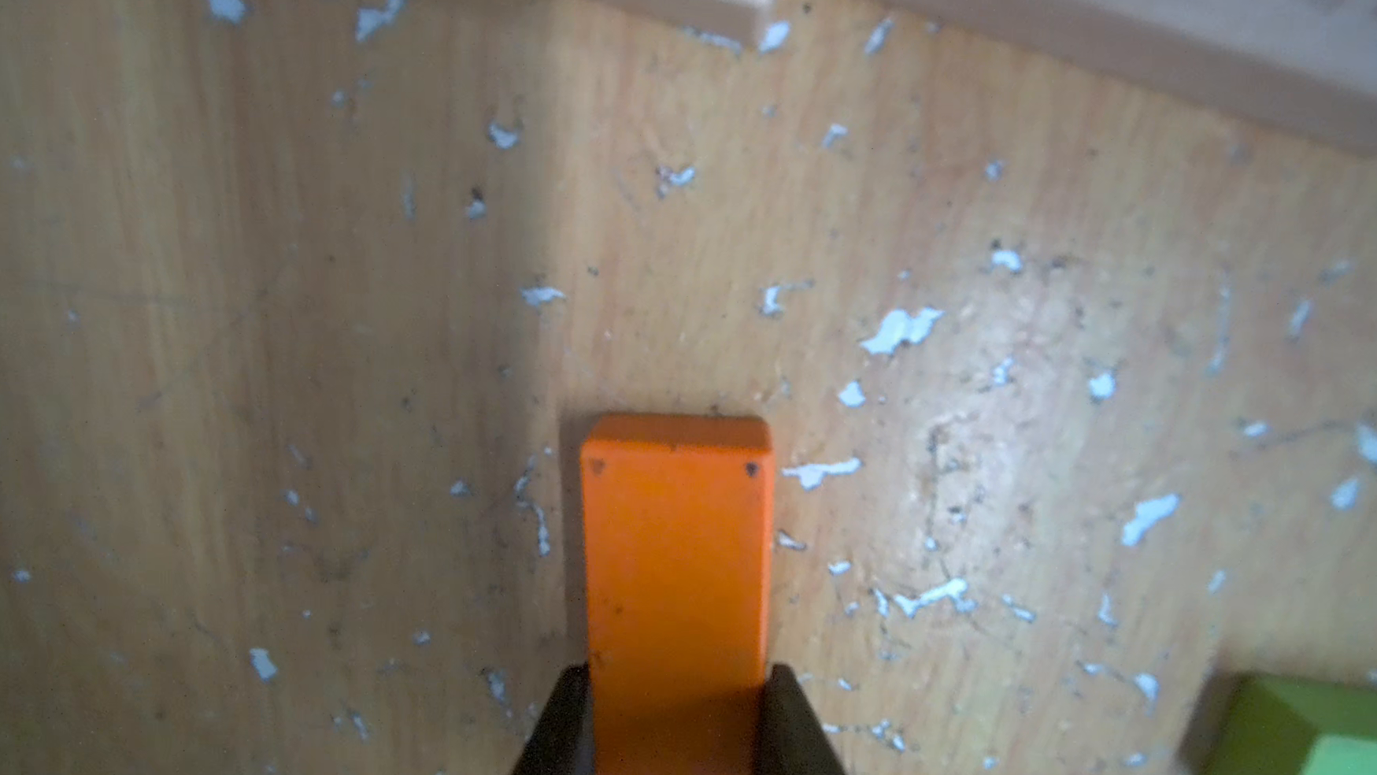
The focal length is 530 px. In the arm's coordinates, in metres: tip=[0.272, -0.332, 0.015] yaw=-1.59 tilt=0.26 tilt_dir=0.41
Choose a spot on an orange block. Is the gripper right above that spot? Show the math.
Orange block: at (677, 571)
Going straight down, the gripper lands at: (669, 694)
Error right in the picture ~ 0.002 m
Error up in the picture ~ 0.029 m
Picture right, in the arm's axes = (cos(yaw), sin(yaw)) = (cos(-1.59), sin(-1.59)) = (-0.019, -1.000)
Picture up, in the arm's axes = (-sin(yaw), cos(yaw)) = (1.000, -0.019)
Move = error right * picture right + error up * picture up = 0.002 * (-0.019, -1.000) + 0.029 * (1.000, -0.019) = (0.029, -0.003) m
Goal = tip + move = (0.272, -0.332) + (0.029, -0.003) = (0.301, -0.335) m
Distance to move = sqrt(0.029**2 + (-0.003)**2) = 0.029 m
Lined up (within 0.02 m)? 0.029 >= 0.02, so no
